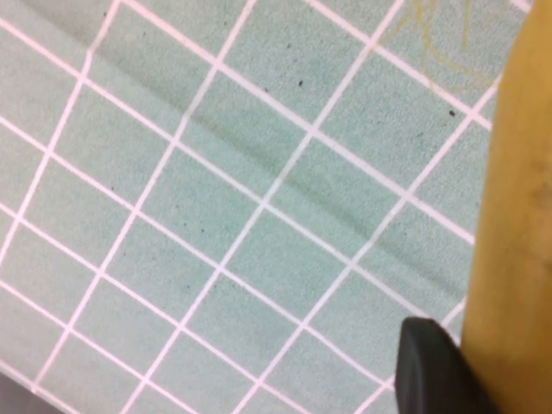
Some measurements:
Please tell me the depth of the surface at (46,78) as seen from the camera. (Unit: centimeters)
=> It's roughly 24.1 cm from the lens.
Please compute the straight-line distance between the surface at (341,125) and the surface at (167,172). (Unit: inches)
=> That's roughly 3.3 in.
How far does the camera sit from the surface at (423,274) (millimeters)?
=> Around 236 mm.
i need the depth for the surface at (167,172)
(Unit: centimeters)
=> Looks like 24.4 cm.
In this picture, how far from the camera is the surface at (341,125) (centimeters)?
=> Close to 22.1 cm.
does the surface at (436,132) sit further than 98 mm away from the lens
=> yep
